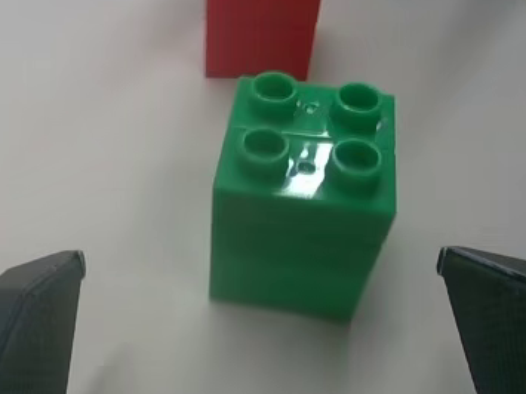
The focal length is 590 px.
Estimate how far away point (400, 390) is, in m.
0.112
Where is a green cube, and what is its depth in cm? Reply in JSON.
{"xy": [305, 178], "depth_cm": 10.3}
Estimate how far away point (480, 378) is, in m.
0.089
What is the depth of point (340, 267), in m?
0.110
